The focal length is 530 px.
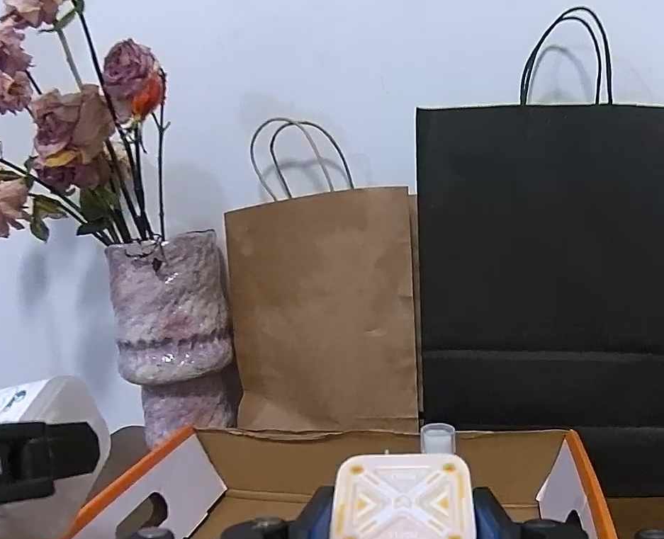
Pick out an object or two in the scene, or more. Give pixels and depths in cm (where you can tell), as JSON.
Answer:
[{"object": "small clear spray bottle", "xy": [438, 436]}, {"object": "open cardboard box", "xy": [309, 463], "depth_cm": 42.1}]

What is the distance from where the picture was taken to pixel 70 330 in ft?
2.398

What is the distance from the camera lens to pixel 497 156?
395 millimetres

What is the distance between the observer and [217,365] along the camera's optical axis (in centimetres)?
53.7

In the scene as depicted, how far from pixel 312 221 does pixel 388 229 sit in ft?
0.247

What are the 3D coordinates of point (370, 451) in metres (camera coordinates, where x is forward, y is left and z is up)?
(0.404, -0.029, -0.145)

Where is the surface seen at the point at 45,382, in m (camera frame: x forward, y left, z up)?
(0.180, 0.113, -0.038)

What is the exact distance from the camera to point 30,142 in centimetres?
71.8

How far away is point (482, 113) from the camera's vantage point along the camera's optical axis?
398mm

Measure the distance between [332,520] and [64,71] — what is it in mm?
789

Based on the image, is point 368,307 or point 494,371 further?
point 368,307

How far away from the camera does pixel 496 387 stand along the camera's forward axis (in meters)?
0.403

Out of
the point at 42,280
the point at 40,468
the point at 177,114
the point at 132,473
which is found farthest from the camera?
the point at 42,280

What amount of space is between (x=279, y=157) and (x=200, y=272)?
153 millimetres

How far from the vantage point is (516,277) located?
394 mm

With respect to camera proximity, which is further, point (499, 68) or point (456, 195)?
point (499, 68)

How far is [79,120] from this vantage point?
0.423 metres

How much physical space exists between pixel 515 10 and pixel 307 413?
0.463 metres
